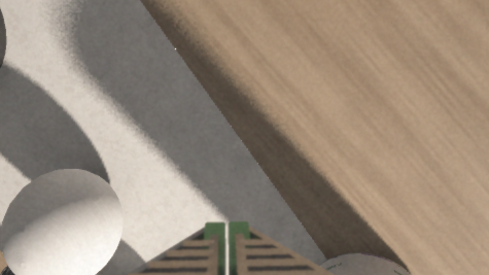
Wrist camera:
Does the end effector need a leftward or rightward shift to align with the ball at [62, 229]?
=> The ball at [62, 229]? left.
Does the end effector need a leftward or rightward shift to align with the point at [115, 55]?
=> The point at [115, 55]? left.
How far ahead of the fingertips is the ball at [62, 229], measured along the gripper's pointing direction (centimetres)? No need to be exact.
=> 8 centimetres ahead.
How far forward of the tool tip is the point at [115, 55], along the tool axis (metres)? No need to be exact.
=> About 0.13 metres, forward only.
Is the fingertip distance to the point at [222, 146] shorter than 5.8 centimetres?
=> nope
